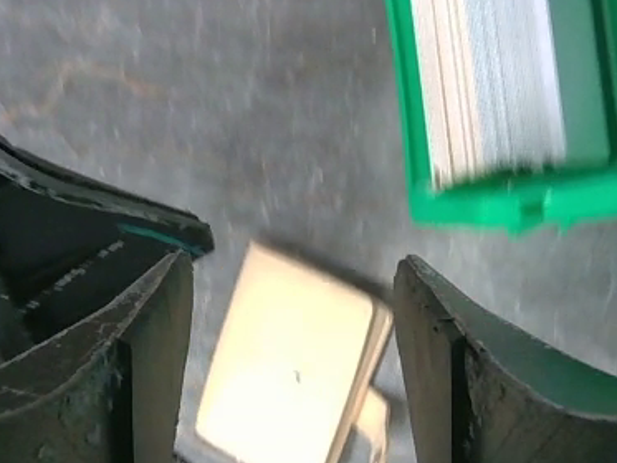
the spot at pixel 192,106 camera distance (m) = 0.348
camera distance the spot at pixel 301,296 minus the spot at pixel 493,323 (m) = 0.207
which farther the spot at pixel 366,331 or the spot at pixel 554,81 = spot at pixel 366,331
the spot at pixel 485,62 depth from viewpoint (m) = 0.218
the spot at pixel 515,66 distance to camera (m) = 0.214
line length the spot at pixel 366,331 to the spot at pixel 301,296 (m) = 0.036
